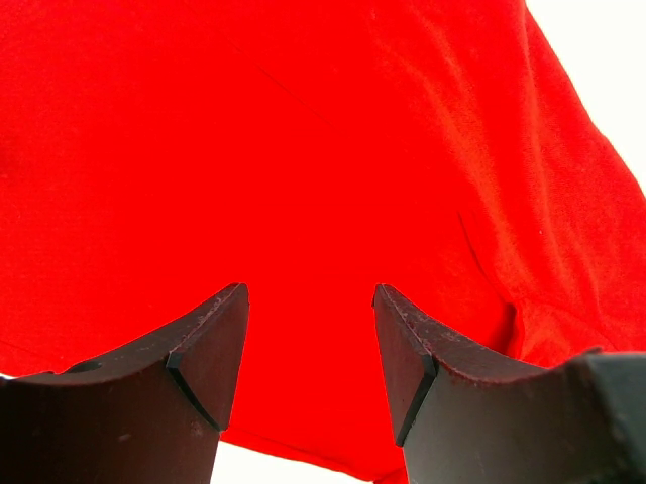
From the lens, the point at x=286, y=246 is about 24 centimeters away.
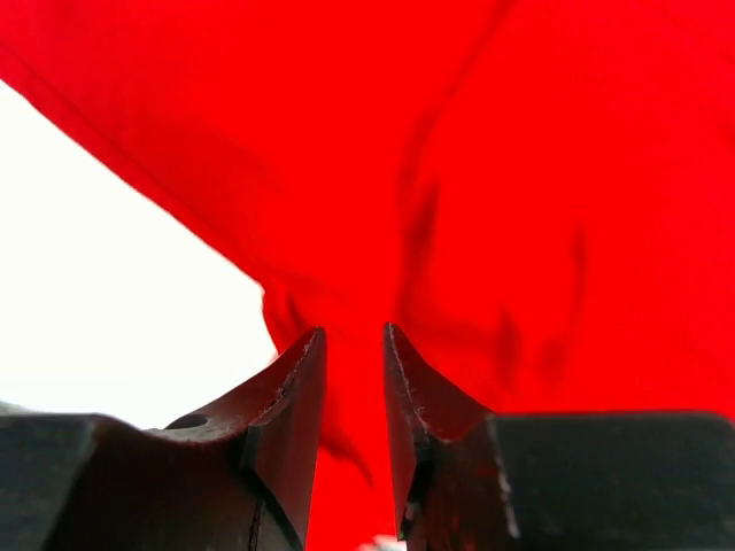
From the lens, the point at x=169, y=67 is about 22 centimeters away.
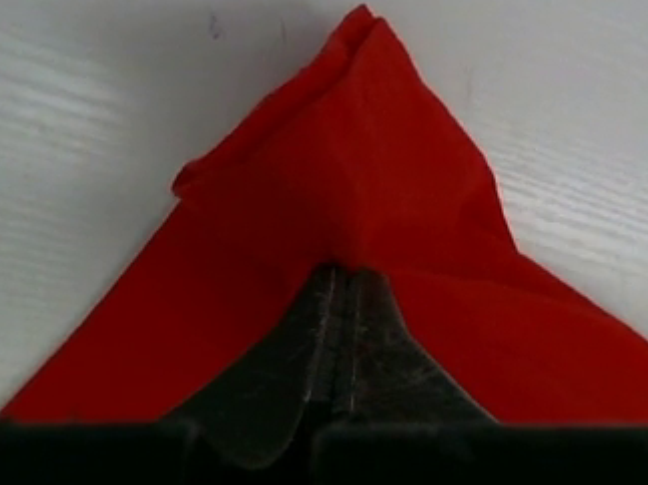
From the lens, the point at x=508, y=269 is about 24 centimeters away.
